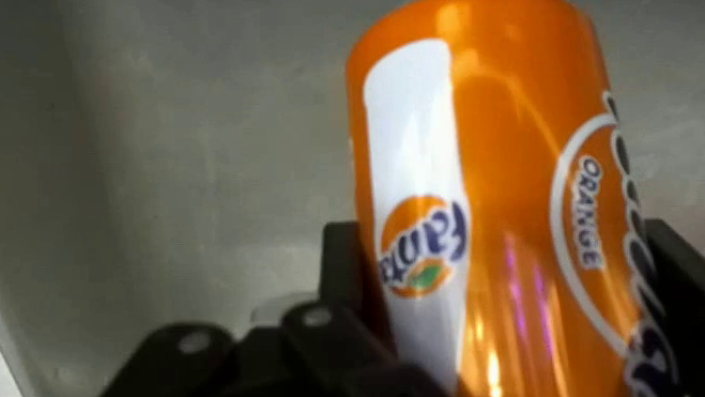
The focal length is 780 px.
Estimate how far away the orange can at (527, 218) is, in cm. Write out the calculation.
Real size ≈ 5.2 cm
Edges: (366, 257), (636, 193)
Size in the image = sqrt((636 - 366)^2 + (257 - 193)^2) = 277 px
Distance from the camera = focal length * real size / size in the image = 780 * 5.2 / 277 = 14.6 cm
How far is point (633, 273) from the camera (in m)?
0.136
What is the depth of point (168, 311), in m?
0.418
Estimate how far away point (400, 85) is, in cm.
15.2
